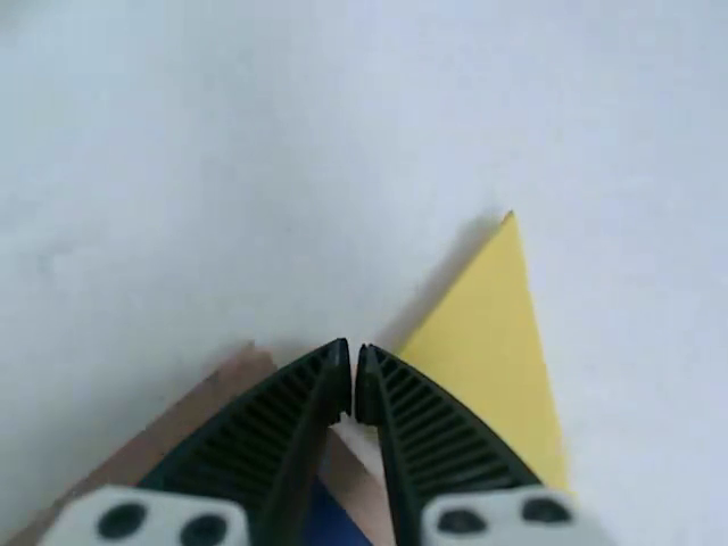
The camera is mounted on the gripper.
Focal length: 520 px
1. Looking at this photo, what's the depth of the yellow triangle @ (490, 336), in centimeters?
16.4
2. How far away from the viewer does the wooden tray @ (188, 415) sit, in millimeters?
139
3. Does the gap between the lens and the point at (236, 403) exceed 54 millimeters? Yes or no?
yes
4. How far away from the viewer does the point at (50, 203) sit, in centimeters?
15.7
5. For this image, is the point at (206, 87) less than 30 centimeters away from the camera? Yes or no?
yes
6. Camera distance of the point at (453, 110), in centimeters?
18.0
